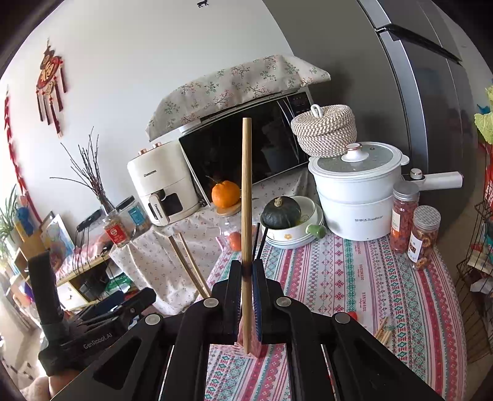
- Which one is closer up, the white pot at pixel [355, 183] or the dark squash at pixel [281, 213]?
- the white pot
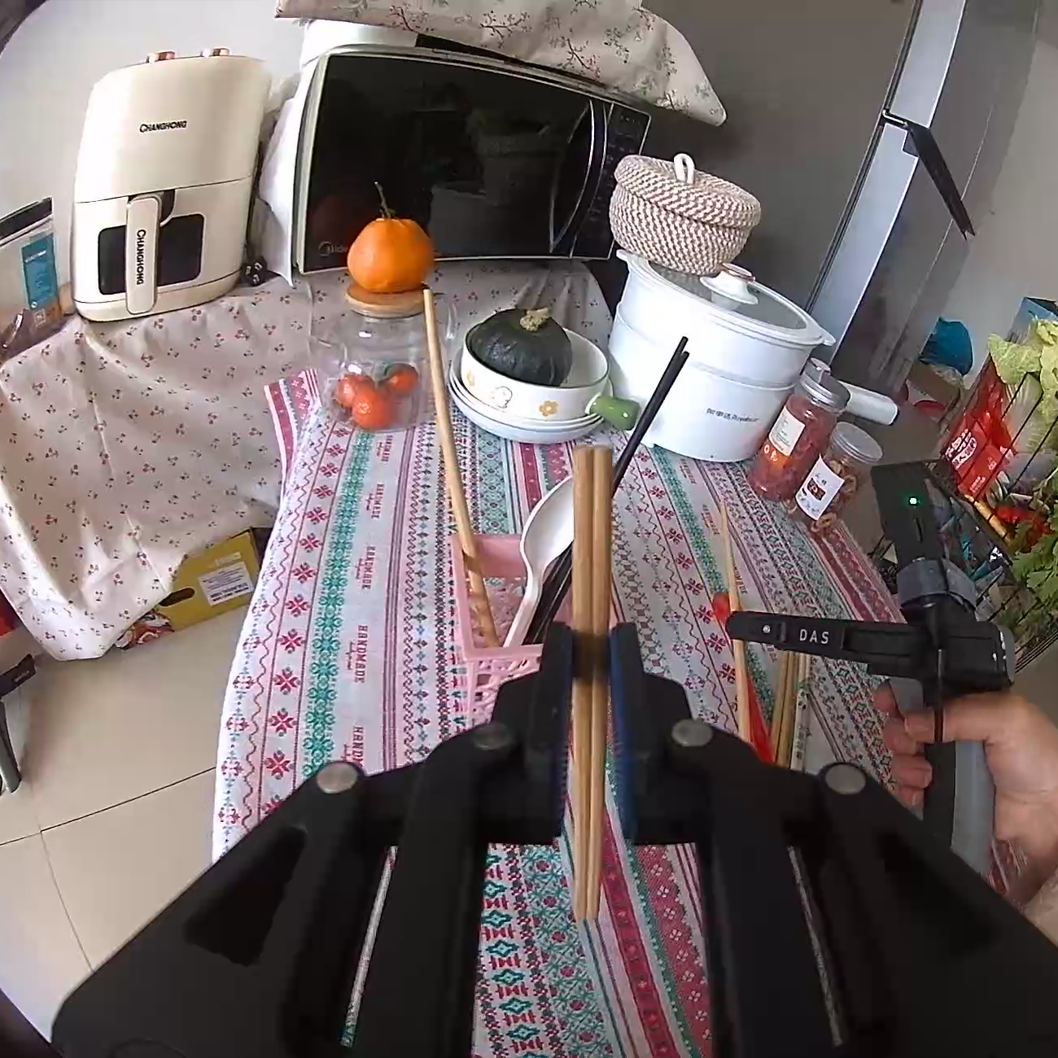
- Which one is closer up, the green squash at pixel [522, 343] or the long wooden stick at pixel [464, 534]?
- the long wooden stick
